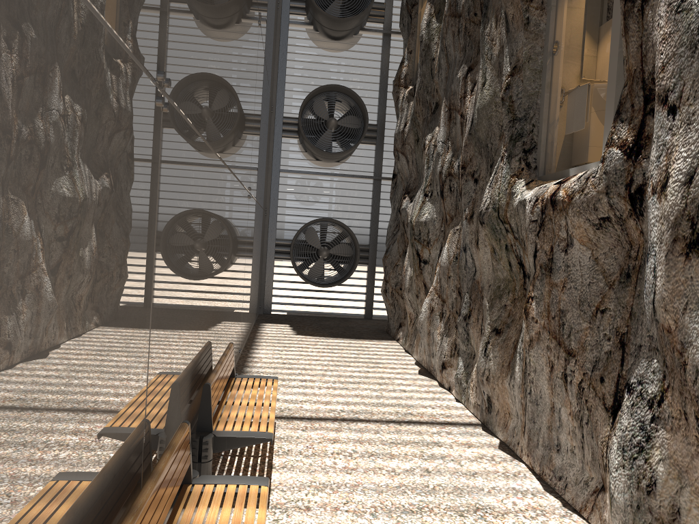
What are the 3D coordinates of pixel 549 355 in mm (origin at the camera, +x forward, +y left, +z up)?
(4895, -1620, -753)

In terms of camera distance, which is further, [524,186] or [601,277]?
[524,186]

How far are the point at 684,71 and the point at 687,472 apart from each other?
2.19 metres

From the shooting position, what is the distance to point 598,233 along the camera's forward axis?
4.40 metres

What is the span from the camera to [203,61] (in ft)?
13.2

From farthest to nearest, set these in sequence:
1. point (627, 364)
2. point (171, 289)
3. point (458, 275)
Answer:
point (458, 275) > point (627, 364) > point (171, 289)

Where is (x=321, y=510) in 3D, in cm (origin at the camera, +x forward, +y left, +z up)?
(422, 20, -173)

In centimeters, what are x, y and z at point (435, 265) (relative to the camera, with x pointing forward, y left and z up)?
(929, -133, -6)

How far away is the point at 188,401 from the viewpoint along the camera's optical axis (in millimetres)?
4248

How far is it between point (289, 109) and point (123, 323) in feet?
43.9

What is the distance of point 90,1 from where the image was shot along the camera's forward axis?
6.00ft

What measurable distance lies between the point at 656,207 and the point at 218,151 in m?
3.31

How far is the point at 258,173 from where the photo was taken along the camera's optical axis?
426 inches

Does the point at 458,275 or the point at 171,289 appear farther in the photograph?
the point at 458,275

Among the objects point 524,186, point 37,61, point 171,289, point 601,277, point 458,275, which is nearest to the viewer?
point 37,61

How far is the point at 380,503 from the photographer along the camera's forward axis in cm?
438

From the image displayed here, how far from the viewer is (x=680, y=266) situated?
3222 millimetres

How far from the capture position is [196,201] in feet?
13.3

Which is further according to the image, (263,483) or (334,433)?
(334,433)

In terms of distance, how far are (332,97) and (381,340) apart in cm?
636

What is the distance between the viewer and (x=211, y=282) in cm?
513

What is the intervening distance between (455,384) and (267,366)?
2.84m

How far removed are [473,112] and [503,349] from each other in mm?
3092
